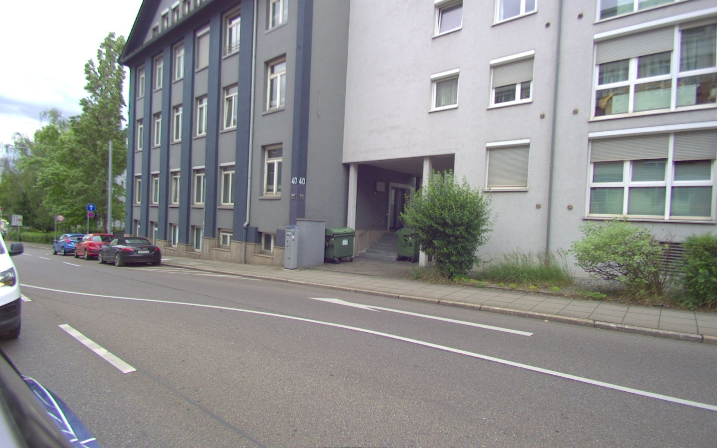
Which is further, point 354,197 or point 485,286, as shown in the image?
point 354,197

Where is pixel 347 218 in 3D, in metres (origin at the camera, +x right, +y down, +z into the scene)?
(-0.25, -0.21, 17.09)

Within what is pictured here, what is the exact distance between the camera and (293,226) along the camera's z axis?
47.9 ft

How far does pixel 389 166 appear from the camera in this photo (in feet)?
60.7

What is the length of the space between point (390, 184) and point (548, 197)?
373 inches

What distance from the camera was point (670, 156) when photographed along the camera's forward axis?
9.68 m

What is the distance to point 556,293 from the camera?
28.9ft

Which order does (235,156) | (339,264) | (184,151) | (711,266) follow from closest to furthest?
(711,266), (339,264), (235,156), (184,151)

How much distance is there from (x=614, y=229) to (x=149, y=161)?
26.3 metres

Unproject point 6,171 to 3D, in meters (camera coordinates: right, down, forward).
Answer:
(-62.10, -8.83, 66.70)

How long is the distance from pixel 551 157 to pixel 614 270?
413 centimetres

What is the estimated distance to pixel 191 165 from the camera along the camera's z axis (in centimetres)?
2128

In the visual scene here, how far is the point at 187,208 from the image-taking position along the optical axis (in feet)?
70.0

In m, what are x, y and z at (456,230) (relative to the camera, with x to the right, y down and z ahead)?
(2.87, 0.21, 10.36)

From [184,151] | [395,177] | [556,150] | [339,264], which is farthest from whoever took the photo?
[184,151]

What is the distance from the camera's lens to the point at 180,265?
1779 cm

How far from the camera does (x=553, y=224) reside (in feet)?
36.8

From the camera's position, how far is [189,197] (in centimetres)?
2134

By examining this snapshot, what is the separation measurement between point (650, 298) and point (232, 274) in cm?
1251

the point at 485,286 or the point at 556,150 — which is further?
the point at 556,150

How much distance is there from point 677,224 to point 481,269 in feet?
17.2

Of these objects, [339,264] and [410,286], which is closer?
[410,286]

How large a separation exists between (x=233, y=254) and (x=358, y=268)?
6.93 metres
